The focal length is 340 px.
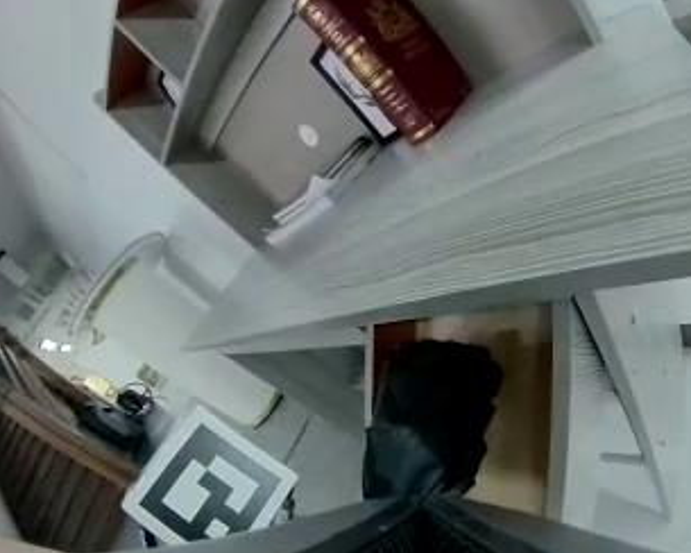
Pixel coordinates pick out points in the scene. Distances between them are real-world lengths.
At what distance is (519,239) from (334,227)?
1.020 ft

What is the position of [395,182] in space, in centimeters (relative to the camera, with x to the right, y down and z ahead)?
(5.0, -10.0, 35.9)

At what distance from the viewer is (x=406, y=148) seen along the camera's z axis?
46.8 cm

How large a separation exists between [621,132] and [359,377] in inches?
38.24

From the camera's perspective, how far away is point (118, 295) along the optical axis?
1.11 m

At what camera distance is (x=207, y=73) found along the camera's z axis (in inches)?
25.20

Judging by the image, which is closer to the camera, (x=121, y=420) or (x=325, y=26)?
(x=325, y=26)

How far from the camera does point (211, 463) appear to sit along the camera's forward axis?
0.17m

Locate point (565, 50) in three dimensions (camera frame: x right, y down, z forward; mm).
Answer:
(228, -265, 306)

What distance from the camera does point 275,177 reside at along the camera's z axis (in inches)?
36.14

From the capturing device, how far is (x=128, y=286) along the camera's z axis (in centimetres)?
113.4

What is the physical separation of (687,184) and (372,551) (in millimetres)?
146

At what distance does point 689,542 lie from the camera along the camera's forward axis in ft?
1.05

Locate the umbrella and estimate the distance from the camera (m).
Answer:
(438,409), 0.210 m

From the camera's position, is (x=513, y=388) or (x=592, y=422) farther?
(x=513, y=388)

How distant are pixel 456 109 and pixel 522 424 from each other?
0.41 metres

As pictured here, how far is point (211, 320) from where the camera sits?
2.439ft

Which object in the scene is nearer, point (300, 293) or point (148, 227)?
point (300, 293)

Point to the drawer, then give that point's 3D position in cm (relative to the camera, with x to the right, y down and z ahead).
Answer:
[519, 409], at (12.3, 9.4, 21.0)
